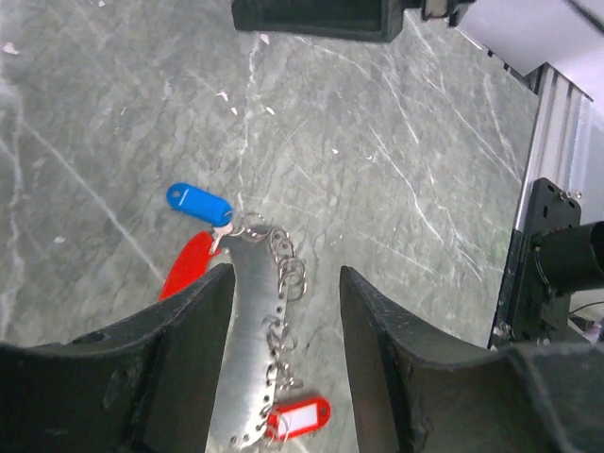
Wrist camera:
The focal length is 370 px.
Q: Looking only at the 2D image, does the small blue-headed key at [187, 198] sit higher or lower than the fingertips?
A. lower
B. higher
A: B. higher
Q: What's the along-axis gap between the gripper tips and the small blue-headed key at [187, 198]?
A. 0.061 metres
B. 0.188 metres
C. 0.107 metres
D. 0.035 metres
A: C. 0.107 metres
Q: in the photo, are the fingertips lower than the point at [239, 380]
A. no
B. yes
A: A. no
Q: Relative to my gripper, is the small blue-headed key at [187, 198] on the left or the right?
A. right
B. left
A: B. left
